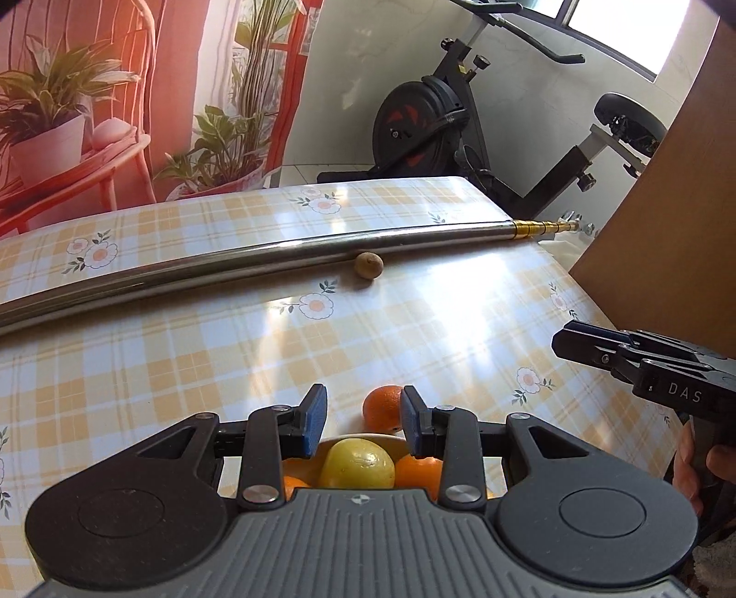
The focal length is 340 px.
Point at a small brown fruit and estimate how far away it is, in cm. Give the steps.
Location: (368, 265)
Edge pixels: (355, 259), (382, 273)
Apparent size = √((382 - 355)² + (273 - 259)²) = 30 px
Physical size ≈ 2.9 cm
Depth = focal length × physical size / apparent size = 340 × 2.9 / 30 = 32.9 cm
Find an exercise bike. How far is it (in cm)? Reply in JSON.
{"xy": [460, 120], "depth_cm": 95.0}
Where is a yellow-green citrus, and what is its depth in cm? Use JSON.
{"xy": [358, 463], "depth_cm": 17.3}
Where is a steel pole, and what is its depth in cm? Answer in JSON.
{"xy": [230, 267], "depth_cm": 27.1}
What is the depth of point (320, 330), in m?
0.282
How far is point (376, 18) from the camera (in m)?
0.968
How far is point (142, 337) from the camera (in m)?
0.228
